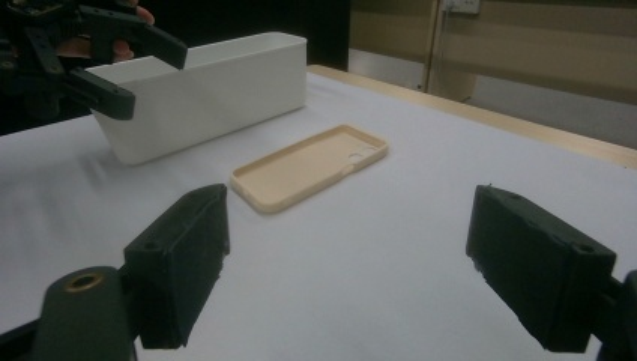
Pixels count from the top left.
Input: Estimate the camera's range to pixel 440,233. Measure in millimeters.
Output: 266
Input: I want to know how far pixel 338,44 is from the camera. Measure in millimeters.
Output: 1449
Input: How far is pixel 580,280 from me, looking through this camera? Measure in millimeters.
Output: 65
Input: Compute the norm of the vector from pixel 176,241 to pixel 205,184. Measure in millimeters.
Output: 289
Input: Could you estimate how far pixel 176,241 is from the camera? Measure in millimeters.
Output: 66
